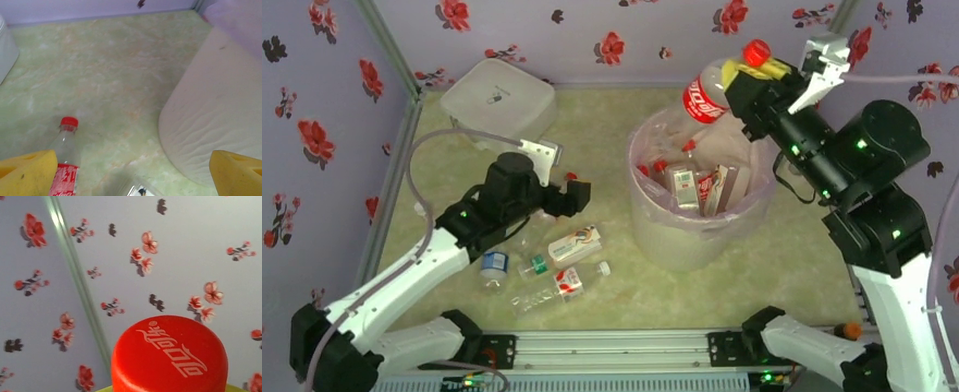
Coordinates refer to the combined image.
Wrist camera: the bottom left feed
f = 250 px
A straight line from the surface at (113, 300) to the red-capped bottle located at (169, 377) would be 88.0 centimetres long.
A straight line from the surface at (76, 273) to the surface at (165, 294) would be 38.3 centimetres long.
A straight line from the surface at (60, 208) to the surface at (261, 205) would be 69.4 centimetres long.
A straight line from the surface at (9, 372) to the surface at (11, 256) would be 36.3 centimetres long.
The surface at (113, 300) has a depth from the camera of 93.9 centimetres.
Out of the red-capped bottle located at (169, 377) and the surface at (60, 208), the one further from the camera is the surface at (60, 208).
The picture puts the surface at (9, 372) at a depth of 81.6 centimetres.
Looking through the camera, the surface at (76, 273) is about 98.7 centimetres away.
